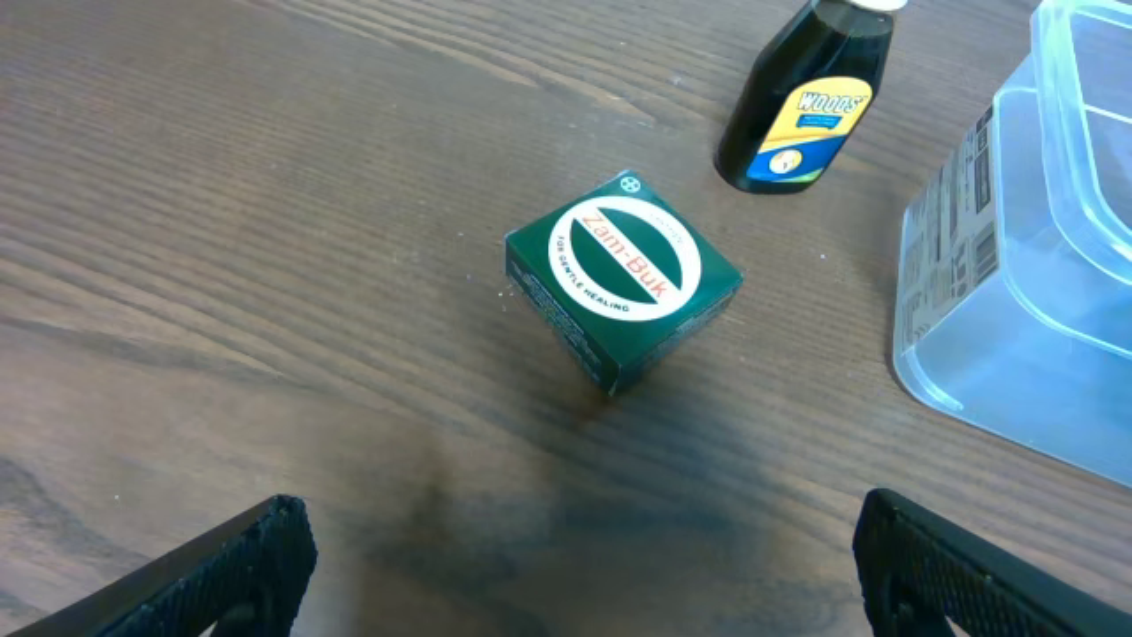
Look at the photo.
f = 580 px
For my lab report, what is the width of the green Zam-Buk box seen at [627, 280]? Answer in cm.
6.3cm

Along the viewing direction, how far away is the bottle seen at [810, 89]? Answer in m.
0.222m

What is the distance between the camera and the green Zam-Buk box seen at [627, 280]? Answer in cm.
20.4cm

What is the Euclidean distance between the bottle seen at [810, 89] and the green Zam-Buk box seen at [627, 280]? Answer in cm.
10.7cm

